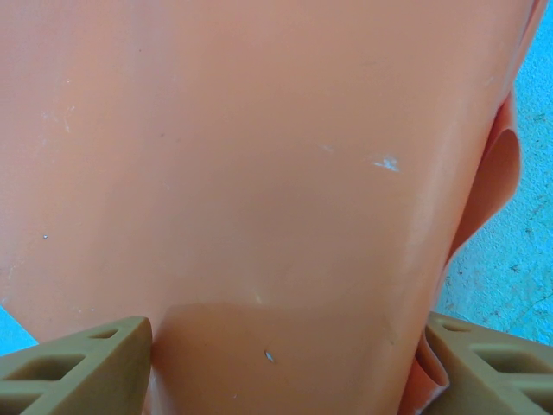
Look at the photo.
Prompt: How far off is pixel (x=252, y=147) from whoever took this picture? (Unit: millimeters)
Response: 83

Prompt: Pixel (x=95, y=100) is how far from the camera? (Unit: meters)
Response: 0.118

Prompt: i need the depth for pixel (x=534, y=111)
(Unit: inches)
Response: 4.6

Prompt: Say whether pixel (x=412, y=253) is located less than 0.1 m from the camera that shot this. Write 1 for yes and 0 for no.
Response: 1

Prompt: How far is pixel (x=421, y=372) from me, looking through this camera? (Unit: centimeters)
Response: 7.0

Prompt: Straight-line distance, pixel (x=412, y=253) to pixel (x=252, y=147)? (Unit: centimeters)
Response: 4.3

